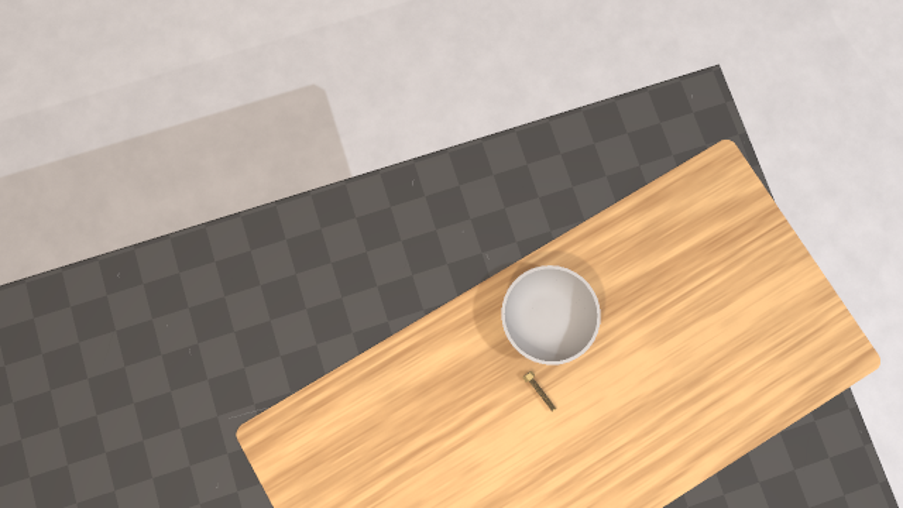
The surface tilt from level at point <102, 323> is 0 degrees.
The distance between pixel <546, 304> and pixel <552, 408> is 9.6 cm.
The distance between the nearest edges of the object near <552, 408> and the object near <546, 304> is 1.6 cm.
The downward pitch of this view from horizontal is 81 degrees.
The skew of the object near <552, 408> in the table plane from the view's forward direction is 42 degrees.
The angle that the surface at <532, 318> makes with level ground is 0 degrees.
